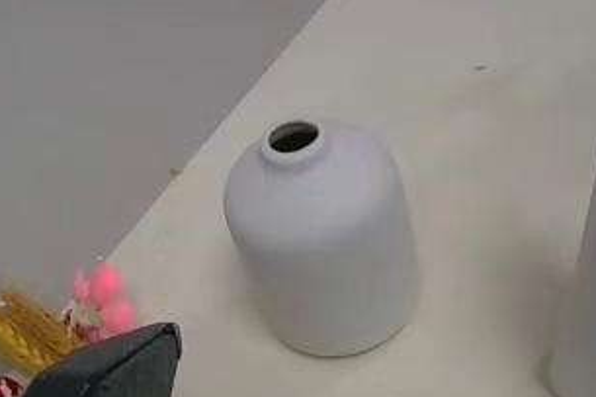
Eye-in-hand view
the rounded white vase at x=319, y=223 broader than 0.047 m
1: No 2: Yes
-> 2: Yes
